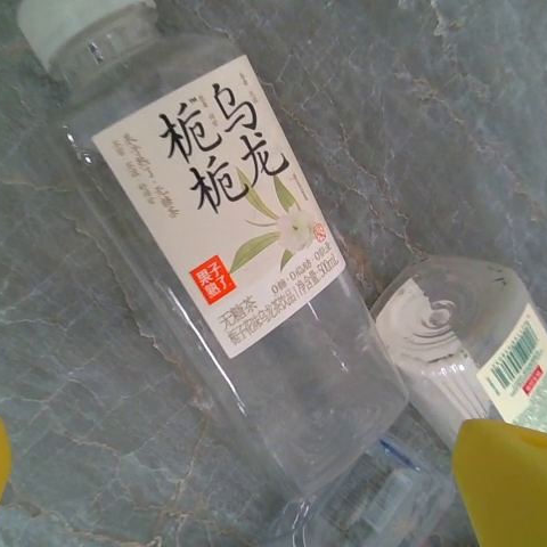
> Scanning the photo from top to bottom, do you reach the white-label bottle seen at (x=230, y=228) before the green-label bottle seen at (x=487, y=359)?
yes
> Hit the green-label bottle seen at (x=487, y=359) from its left side, as seen in the image: would it move toward the picture's middle?
no
> For the longest reach from an image edge to the green-label bottle seen at (x=487, y=359), should the arm enter from the left or right edge?
left
